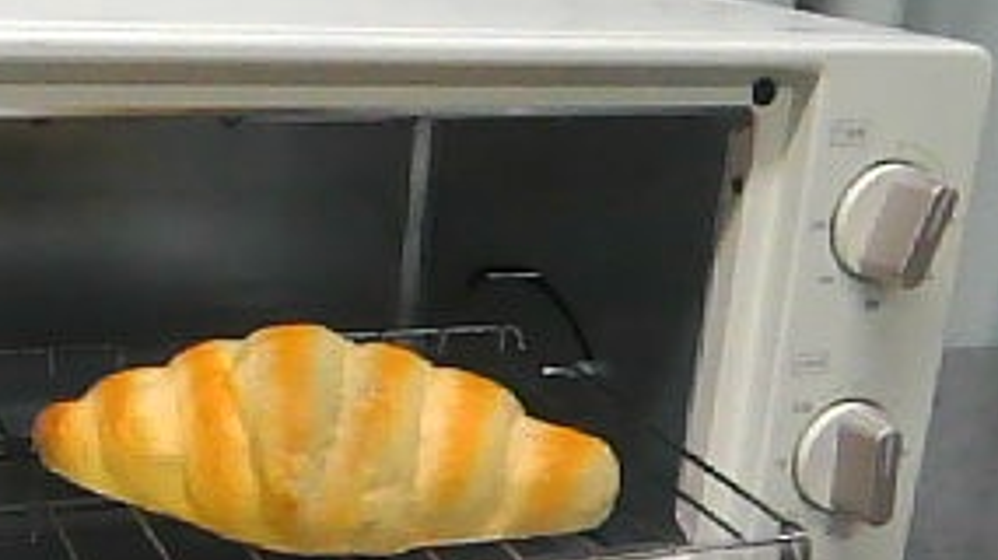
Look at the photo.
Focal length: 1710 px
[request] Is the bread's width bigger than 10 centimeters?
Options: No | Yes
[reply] No
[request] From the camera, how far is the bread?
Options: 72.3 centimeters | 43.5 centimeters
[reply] 43.5 centimeters
